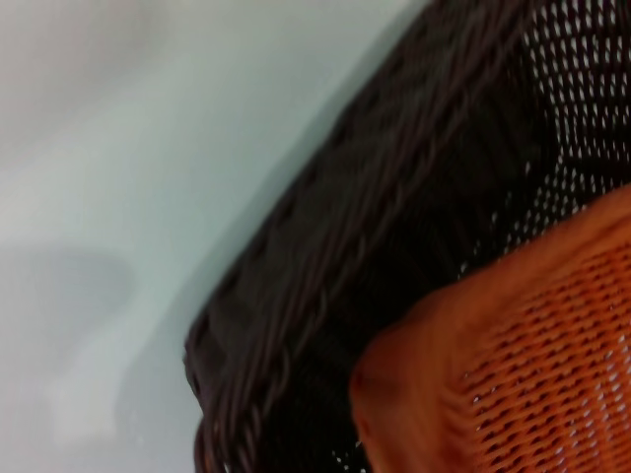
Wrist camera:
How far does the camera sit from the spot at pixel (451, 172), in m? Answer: 0.337 m
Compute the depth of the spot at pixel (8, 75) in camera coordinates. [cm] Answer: 20.2 cm
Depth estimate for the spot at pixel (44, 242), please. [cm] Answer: 22.2 cm
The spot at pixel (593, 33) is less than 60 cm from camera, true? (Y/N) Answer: Y
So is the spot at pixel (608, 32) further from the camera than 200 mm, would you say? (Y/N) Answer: Y
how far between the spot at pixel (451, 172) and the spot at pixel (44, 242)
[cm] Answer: 21.3 cm
